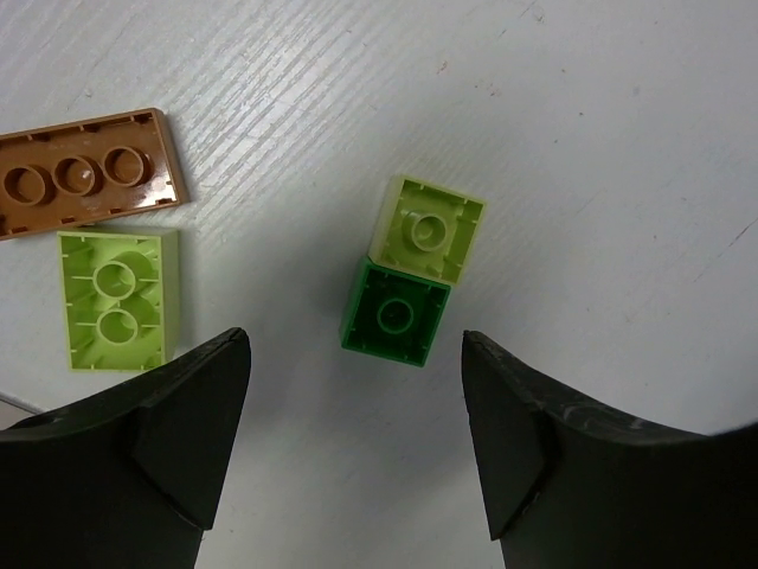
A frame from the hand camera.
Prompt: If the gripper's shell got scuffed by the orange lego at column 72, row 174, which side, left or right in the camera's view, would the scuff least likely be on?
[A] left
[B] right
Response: B

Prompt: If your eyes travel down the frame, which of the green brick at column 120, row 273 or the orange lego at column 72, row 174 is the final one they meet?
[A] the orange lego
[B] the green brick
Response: B

